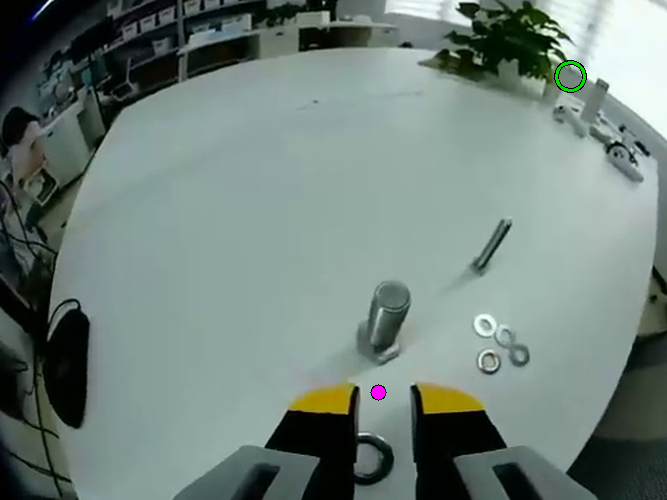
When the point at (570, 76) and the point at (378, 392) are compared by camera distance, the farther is the point at (570, 76).
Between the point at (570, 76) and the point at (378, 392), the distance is 105 inches.
